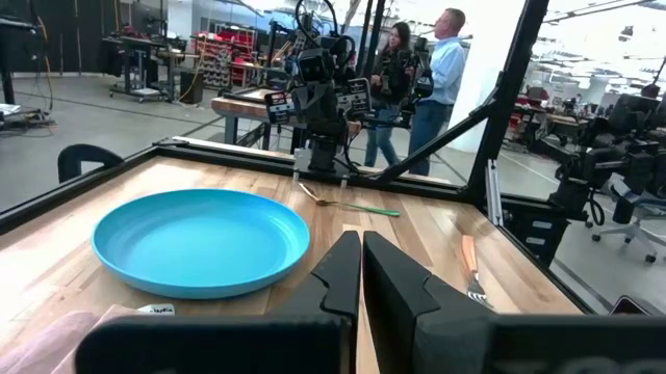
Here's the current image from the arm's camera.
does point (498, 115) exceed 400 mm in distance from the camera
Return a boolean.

true

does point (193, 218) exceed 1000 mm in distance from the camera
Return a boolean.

false

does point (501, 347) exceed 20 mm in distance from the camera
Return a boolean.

true

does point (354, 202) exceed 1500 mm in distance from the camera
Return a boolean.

false

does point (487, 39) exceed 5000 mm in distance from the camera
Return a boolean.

false

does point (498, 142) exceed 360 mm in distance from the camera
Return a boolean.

true

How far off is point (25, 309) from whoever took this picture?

301 mm

